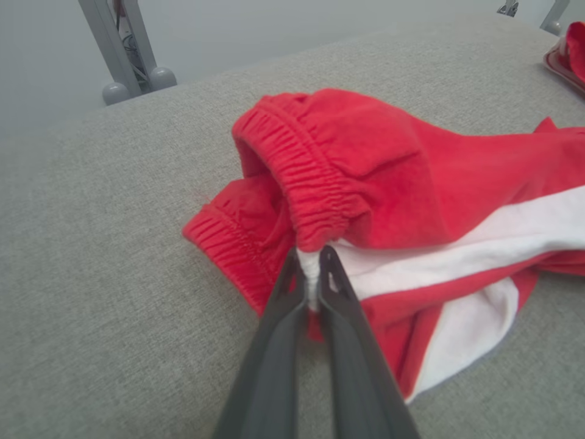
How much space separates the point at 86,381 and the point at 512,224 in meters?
0.189

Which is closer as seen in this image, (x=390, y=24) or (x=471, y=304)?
(x=471, y=304)

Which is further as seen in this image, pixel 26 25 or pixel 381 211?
pixel 26 25

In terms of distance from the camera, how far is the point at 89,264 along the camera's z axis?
15.5 cm

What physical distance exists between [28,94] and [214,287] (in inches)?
19.31

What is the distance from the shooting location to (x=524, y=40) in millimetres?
355

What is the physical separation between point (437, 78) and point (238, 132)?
0.249 metres

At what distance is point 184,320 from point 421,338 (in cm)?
10.5

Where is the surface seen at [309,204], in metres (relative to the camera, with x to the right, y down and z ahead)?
(0.005, -0.005, 0.092)

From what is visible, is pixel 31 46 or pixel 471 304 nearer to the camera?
pixel 471 304

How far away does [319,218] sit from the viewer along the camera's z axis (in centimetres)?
9.3

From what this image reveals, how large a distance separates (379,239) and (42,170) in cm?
22.2

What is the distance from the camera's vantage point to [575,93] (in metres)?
0.274

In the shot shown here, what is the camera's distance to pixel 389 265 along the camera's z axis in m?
0.111

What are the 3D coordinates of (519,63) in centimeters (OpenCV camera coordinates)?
(24.8, -17.3, 30.8)

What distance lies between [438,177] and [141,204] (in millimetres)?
160

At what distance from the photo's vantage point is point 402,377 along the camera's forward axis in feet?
0.372

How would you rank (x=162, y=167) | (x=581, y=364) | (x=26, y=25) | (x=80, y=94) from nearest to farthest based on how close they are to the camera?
(x=581, y=364)
(x=162, y=167)
(x=26, y=25)
(x=80, y=94)

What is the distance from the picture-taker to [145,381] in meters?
0.122

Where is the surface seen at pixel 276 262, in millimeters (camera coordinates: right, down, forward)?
(-6, 17, 118)

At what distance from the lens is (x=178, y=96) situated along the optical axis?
26.3 cm

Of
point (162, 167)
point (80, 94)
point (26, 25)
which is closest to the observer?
point (162, 167)

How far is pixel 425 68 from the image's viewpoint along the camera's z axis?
28.9 cm
